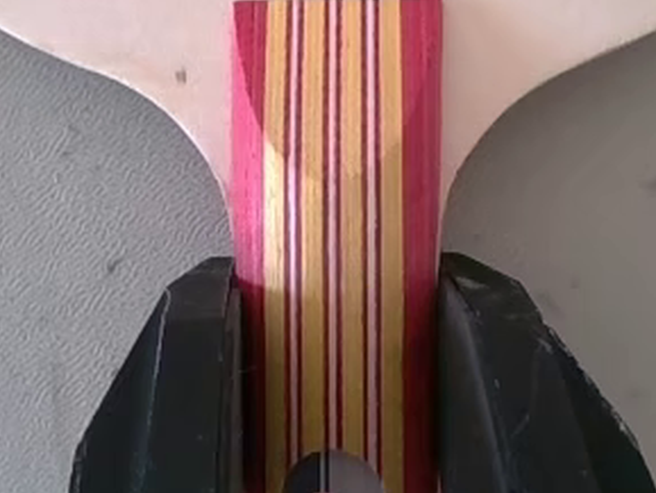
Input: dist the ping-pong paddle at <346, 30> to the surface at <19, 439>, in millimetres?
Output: Just about 77 mm.
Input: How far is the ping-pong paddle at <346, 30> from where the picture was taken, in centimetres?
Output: Somewhere near 10.3 cm.
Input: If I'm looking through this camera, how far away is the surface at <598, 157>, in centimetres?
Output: About 12.4 cm from the camera.
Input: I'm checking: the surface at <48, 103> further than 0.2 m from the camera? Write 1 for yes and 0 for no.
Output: 0
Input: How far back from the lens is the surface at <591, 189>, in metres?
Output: I'd say 0.125 m.
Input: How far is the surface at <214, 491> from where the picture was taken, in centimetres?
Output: Roughly 7.6 cm from the viewpoint.
